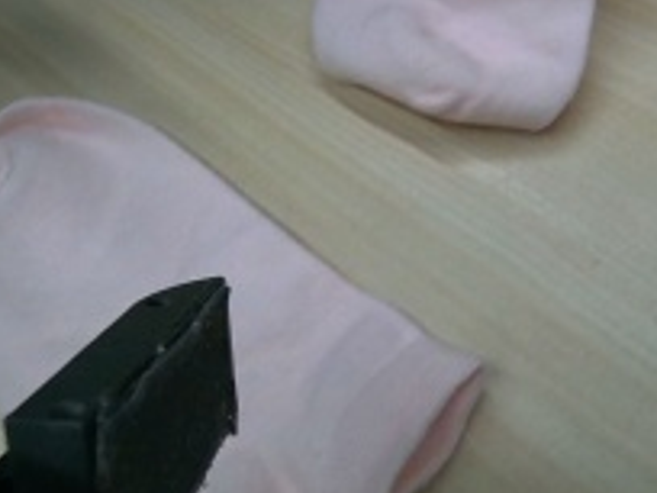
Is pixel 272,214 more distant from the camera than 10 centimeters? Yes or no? Yes
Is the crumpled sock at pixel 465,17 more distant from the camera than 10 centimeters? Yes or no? Yes
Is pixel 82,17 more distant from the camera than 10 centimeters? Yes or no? Yes
